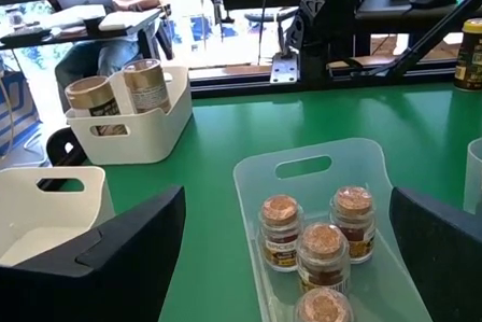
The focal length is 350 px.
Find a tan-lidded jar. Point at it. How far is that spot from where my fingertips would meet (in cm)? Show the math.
Where the fingertips would meet: at (278, 202), depth ≈ 11.0 cm
Tan-lidded jar: at (323, 313), depth ≈ 22.7 cm
Forward = object depth - fingertip depth = 22.7 - 11.0 = 11.7 cm
Right of the fingertips ≈ 4.0 cm
Down from the fingertips ≈ 9.4 cm
Total distance = sqrt(forward^2 + right^2 + down^2) = sqrt(11.7^2 + 4.0^2 + 9.4^2) = 15.5 cm
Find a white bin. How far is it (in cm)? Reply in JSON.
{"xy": [10, 220], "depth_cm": 37.5}
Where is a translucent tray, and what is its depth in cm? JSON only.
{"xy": [387, 304], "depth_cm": 27.8}
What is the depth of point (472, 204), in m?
0.32
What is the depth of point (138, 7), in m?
2.27
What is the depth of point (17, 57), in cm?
301.1
